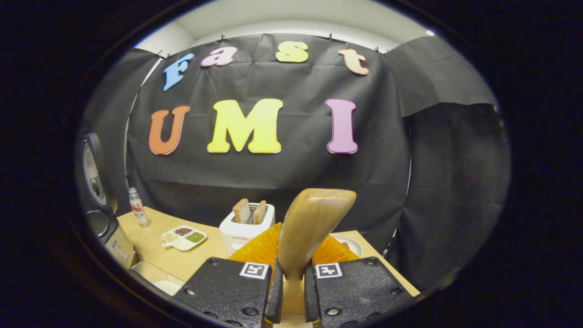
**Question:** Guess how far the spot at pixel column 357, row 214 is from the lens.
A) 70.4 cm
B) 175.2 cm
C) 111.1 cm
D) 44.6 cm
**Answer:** A

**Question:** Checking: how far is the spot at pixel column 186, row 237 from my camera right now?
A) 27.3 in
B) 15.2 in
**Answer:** B

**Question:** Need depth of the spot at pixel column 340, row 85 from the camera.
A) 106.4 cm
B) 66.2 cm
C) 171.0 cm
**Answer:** B

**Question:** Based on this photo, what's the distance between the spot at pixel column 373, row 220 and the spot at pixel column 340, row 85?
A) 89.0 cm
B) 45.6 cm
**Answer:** A

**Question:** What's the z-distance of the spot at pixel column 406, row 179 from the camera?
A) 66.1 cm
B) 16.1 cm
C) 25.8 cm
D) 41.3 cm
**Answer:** A

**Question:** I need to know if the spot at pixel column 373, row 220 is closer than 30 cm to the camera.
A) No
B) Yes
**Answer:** A

